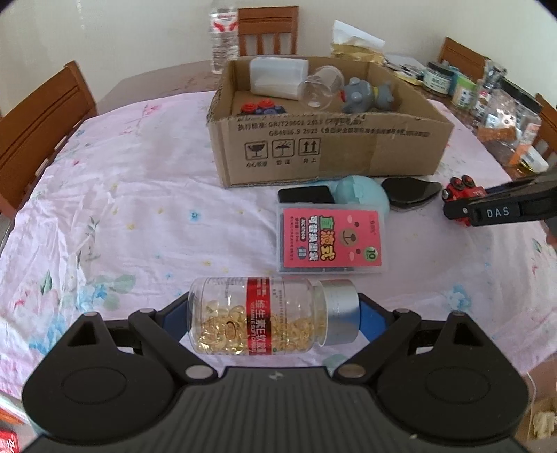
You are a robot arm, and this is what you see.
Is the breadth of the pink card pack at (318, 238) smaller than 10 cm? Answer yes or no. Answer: Yes
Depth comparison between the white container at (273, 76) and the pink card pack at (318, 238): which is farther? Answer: Comparing the white container at (273, 76) with the pink card pack at (318, 238), the object at greater depth is the white container.
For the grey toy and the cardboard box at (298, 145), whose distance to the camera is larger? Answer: Checking the grey toy against the cardboard box at (298, 145), the farther from the camera turns out to be the grey toy.
